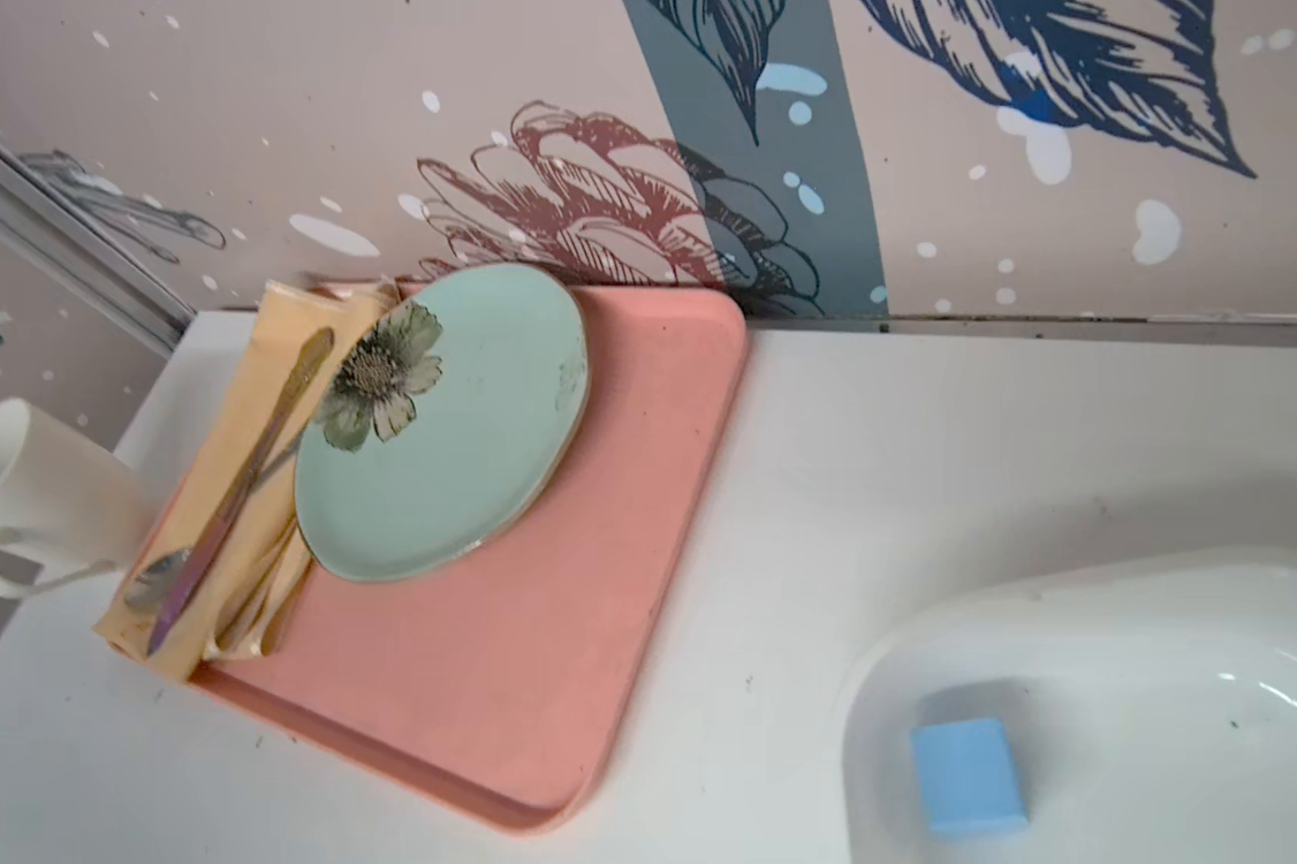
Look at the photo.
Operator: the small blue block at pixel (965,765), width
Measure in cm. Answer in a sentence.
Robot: I'd estimate 2.9 centimeters.
